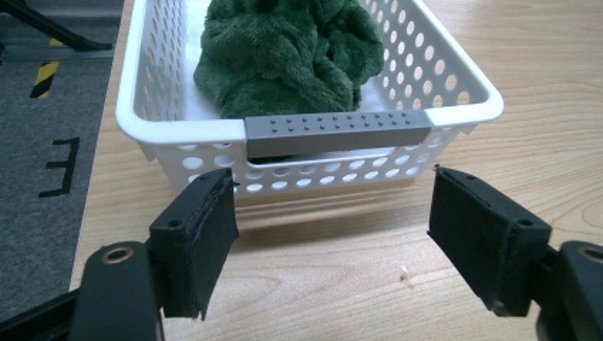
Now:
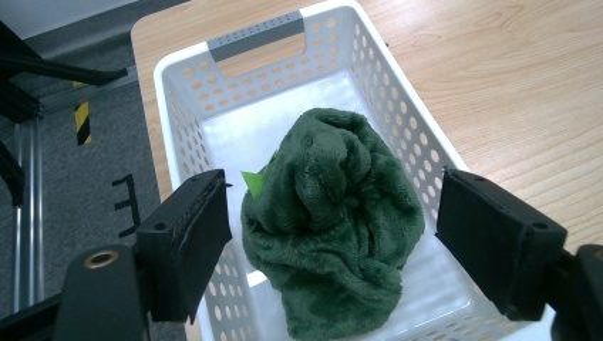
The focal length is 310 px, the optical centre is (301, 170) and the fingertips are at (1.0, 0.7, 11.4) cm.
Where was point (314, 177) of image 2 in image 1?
out of view
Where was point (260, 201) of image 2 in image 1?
out of view
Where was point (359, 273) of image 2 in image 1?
[310, 67]
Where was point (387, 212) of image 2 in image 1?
[350, 41]
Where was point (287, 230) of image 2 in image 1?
[248, 6]
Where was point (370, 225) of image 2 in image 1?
[332, 45]
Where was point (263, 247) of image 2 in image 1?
[218, 30]
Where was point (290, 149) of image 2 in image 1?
out of view
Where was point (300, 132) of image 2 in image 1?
out of view
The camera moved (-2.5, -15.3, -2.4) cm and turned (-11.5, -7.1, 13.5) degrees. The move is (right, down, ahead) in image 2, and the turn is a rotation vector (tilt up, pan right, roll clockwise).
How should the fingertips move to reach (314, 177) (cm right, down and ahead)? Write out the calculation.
Same point in image 1: out of view, so can't triangulate
Estimated depth ≈ 16.0 cm
Right of the camera = (x - centre x) * depth / focal length = (314 - 301) * 16.0 / 310 = 0.7 cm
Down from the camera = (y - centre y) * depth / focal length = (177 - 170) * 16.0 / 310 = 0.4 cm
From the fingertips = (right, down, depth) - fingertips = (0.7, 0.4, 16.0) - (1.0, 0.7, 11.4) = (-0.3, -0.3, 4.6) cm
Would closing now pinch that exact spot? no
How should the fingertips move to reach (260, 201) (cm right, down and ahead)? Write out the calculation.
Same point in image 1: out of view, so can't triangulate
Estimated depth ≈ 18.3 cm
Right of the camera = (x - centre x) * depth / focal length = (260 - 301) * 18.3 / 310 = -2.4 cm
Down from the camera = (y - centre y) * depth / focal length = (201 - 170) * 18.3 / 310 = 1.8 cm
From the fingertips = (right, down, depth) - fingertips = (-2.4, 1.8, 18.3) - (1.0, 0.7, 11.4) = (-3.4, 1.1, 6.9) cm
Would closing now pinch that exact spot? no
